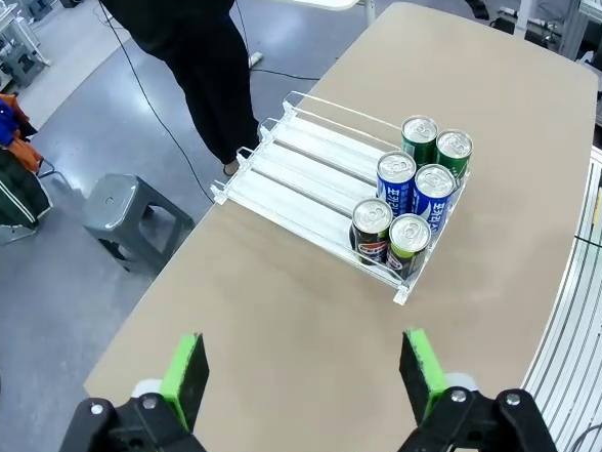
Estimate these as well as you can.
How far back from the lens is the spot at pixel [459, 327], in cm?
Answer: 49.0 cm
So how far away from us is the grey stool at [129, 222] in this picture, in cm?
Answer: 134.1 cm
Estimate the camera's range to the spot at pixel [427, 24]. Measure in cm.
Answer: 80.8 cm
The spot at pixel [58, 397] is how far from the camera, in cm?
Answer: 141.0 cm
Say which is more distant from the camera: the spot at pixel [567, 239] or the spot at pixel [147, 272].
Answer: the spot at pixel [147, 272]
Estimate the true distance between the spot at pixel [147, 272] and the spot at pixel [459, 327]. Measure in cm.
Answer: 153.0 cm
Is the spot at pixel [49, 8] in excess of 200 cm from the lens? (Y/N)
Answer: Y
